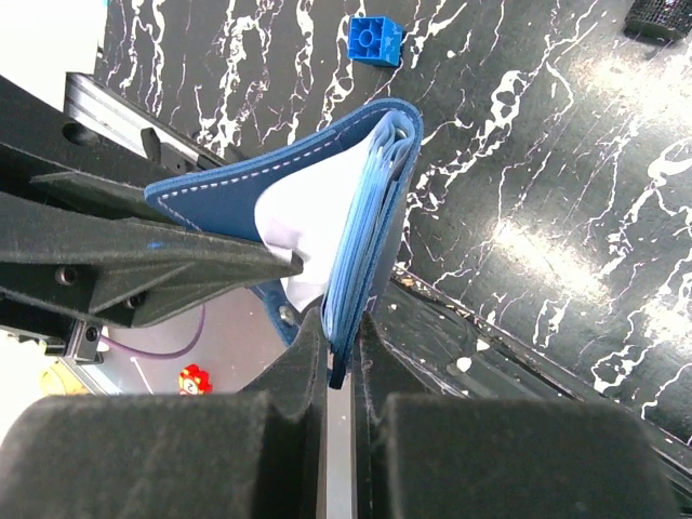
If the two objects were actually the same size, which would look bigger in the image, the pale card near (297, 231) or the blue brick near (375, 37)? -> the pale card
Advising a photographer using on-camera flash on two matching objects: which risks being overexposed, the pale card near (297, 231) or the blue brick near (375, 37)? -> the pale card
